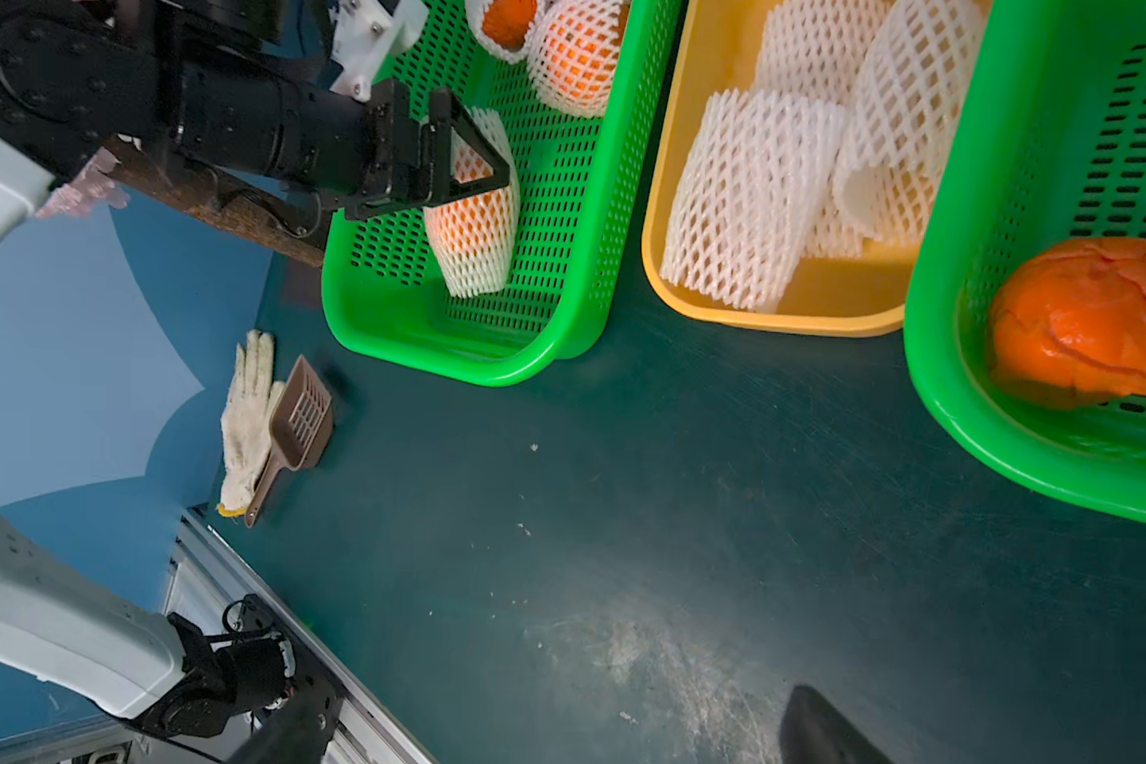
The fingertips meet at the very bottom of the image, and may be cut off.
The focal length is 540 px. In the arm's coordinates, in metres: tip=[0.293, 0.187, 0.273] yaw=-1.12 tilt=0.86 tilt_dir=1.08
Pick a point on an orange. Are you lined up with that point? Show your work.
Orange: pixel (1102, 317)
Spot straight below the gripper: (800, 600)
Offset right in the image ~ 0.124 m
Offset up in the image ~ 0.110 m
Image right, in the arm's axes = (cos(yaw), sin(yaw)) = (cos(-1.12), sin(-1.12)) = (0.436, -0.900)
Image up, in the arm's axes = (-sin(yaw), cos(yaw)) = (0.900, 0.436)
Move = offset right * image right + offset up * image up = 0.124 * (0.436, -0.900) + 0.110 * (0.900, 0.436) = (0.153, -0.064) m
Goal = tip + move = (0.293, 0.187) + (0.153, -0.064) = (0.446, 0.123) m
Distance to move = sqrt(0.153**2 + (-0.064)**2) = 0.166 m
Lined up (within 0.02 m)? 0.166 >= 0.02, so no
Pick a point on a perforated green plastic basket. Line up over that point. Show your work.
Perforated green plastic basket: pixel (403, 290)
Spot straight below the gripper: (800, 600)
Offset right in the image ~ -0.307 m
Offset up in the image ~ 0.240 m
Image right, in the arm's axes = (cos(yaw), sin(yaw)) = (cos(-1.12), sin(-1.12)) = (0.436, -0.900)
Image up, in the arm's axes = (-sin(yaw), cos(yaw)) = (0.900, 0.436)
Move = offset right * image right + offset up * image up = -0.307 * (0.436, -0.900) + 0.240 * (0.900, 0.436) = (0.082, 0.381) m
Goal = tip + move = (0.293, 0.187) + (0.082, 0.381) = (0.375, 0.568) m
Distance to move = sqrt(0.082**2 + 0.381**2) = 0.390 m
Lined up before the move (within 0.02 m)? 0.390 >= 0.02, so no
